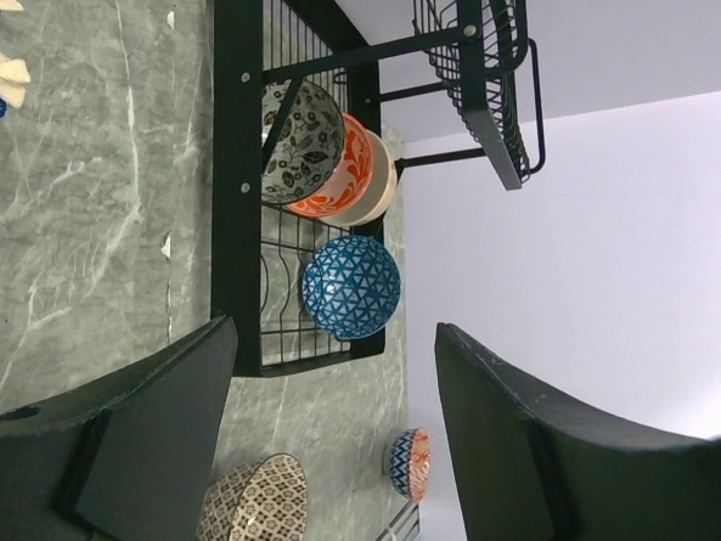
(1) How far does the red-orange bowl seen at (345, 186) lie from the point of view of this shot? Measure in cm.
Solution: Close to 48.8 centimetres.
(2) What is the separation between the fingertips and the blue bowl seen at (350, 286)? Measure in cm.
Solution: I estimate 40.8 centimetres.
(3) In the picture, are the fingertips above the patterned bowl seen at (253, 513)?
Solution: Yes.
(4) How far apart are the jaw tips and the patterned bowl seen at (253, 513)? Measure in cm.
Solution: Roughly 34.8 centimetres.
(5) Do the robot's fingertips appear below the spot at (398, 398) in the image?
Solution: No.
